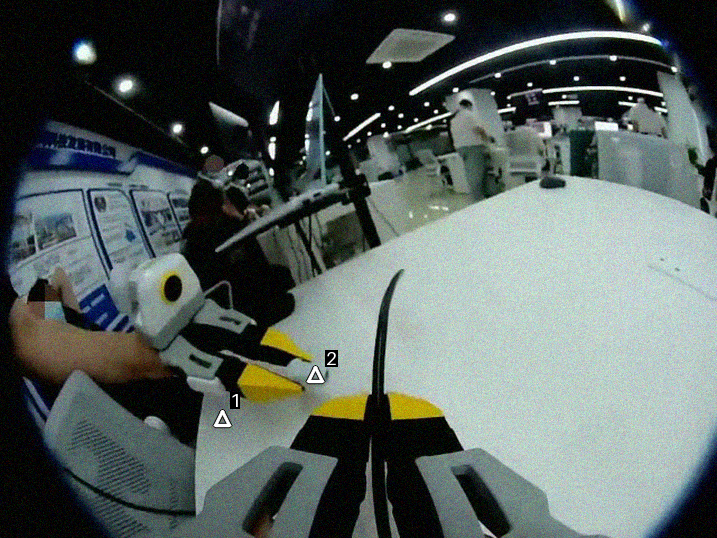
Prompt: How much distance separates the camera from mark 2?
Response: about 15.1 cm

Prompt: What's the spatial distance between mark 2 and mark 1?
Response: about 14.8 cm

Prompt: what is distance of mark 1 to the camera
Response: about 18.6 cm

